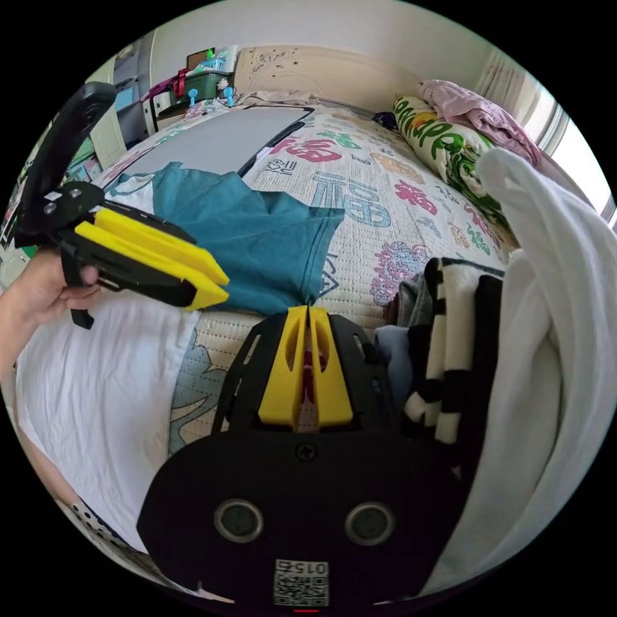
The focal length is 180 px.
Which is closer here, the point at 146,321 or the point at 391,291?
the point at 146,321

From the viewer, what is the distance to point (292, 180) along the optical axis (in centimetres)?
34.1

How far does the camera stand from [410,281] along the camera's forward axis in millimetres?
223

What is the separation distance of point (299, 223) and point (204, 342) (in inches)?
8.85

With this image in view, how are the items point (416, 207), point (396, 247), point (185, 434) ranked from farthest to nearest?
point (416, 207), point (396, 247), point (185, 434)

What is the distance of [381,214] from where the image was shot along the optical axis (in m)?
0.351

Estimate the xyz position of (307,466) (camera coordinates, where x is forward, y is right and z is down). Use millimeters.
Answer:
(41, 0, 44)

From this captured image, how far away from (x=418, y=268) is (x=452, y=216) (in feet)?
1.397

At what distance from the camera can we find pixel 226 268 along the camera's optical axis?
0.732 feet

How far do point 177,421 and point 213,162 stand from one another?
1.776 feet

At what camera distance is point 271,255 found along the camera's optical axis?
0.783 feet

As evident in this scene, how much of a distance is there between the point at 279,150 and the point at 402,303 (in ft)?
1.789

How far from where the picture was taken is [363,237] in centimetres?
30.8

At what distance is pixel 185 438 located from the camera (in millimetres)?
158

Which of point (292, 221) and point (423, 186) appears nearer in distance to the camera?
point (292, 221)

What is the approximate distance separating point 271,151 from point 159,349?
566mm

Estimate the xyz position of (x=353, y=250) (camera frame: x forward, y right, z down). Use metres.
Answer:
(0.290, 0.076, -0.107)

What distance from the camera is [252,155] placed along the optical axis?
356mm

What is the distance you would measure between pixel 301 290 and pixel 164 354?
19.7 cm

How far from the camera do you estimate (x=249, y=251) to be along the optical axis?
0.776 feet

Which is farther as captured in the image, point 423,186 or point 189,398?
point 423,186

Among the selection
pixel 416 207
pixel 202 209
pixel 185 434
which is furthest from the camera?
pixel 416 207

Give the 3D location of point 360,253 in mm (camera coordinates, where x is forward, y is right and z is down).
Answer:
(291, 88, -102)
